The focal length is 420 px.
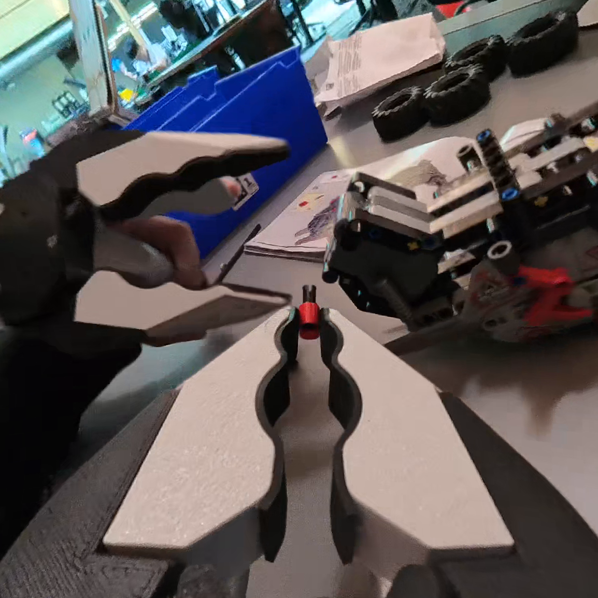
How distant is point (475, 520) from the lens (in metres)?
0.06

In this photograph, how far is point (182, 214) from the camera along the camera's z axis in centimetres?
43.8

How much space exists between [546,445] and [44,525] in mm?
162

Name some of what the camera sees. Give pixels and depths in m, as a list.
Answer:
- black pin (309,320): 0.139 m
- paper sheet (381,60): 0.518 m

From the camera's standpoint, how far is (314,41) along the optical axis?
16.647ft

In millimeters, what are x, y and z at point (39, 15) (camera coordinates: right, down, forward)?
(-2973, -3190, 5336)

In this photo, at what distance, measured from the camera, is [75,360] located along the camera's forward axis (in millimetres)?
296

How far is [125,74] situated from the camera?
438.8 cm

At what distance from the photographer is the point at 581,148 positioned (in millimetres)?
150

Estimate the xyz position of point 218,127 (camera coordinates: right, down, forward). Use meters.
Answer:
(-0.079, -0.167, 0.446)

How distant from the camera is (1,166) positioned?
17.159ft

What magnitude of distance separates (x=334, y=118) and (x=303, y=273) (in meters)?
0.34

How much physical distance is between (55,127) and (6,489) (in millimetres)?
6104

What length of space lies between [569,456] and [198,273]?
0.684 ft

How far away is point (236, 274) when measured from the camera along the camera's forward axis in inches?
15.83
